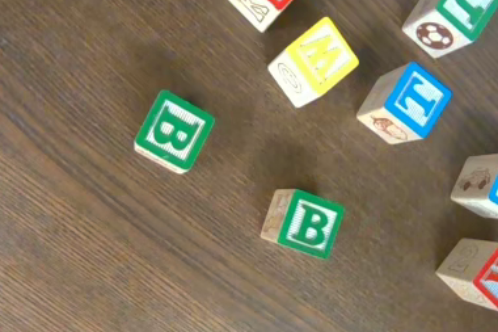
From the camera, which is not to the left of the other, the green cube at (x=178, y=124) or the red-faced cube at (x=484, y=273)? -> The red-faced cube
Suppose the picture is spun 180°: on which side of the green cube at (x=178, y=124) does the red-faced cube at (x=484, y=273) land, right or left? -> Left
